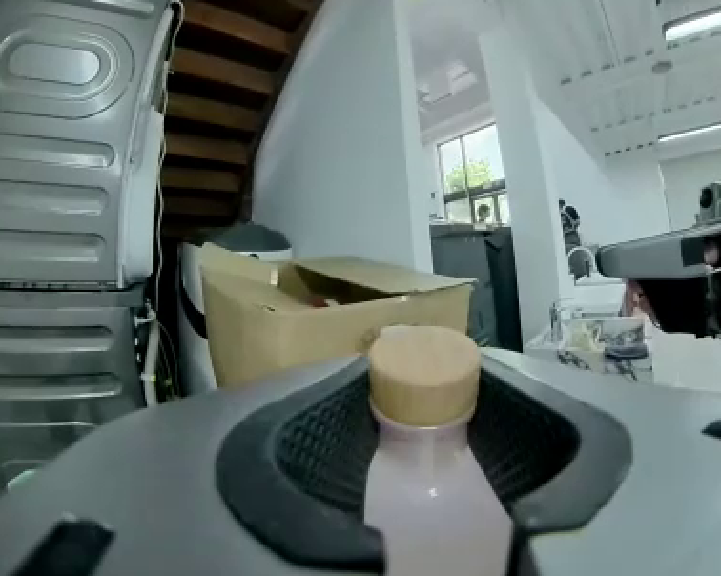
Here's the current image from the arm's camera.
Along the camera's viewing axis, the point at (506, 142) is 5 feet out.
The point at (603, 176) is at a depth of 14 feet.
The point at (475, 10) lies at roughly 4 feet from the camera.
The point at (502, 102) appears at a camera distance of 4 feet.
Of the point at (346, 229) and the point at (422, 304), the one in front from the camera's view is the point at (422, 304).
